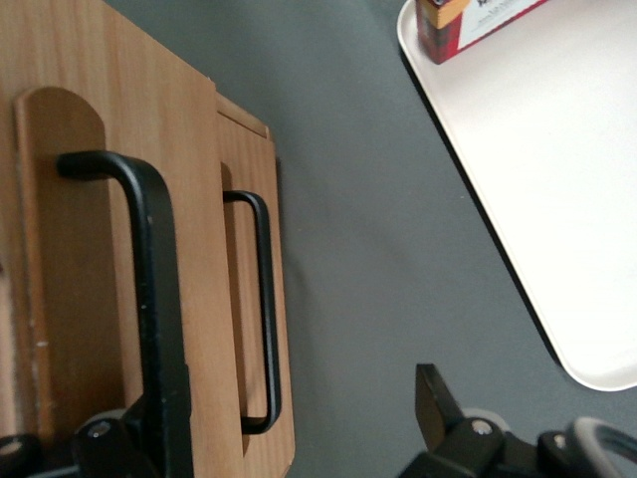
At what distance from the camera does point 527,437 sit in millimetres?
344

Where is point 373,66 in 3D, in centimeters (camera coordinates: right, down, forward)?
(4.8, -16.5, 36.4)

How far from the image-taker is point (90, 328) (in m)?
0.14

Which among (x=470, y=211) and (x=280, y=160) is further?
(x=280, y=160)

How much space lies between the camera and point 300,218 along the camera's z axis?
39.0cm

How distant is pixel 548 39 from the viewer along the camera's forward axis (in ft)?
1.06

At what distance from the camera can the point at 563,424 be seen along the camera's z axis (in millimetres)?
336

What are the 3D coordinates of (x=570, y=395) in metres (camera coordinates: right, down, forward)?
(0.217, 0.138, 0.334)

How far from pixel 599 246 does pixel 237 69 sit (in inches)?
14.99

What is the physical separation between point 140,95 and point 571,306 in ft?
1.18

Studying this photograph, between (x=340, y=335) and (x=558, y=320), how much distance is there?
197 mm

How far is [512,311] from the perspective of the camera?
34.3 cm

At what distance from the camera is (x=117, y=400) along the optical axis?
0.479 ft

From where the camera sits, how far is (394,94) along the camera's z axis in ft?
1.18

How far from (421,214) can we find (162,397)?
0.950 feet

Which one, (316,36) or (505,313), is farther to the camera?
(316,36)

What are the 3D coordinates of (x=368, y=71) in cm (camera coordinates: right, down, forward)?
(4.3, -16.1, 36.5)

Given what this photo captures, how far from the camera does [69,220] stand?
0.14 meters

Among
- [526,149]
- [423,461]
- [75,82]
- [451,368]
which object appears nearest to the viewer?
[423,461]

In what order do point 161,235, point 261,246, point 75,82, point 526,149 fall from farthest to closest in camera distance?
point 526,149, point 261,246, point 75,82, point 161,235

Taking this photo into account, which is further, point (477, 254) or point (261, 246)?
point (477, 254)

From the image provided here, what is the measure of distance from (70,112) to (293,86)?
27.0 centimetres

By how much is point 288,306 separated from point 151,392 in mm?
283
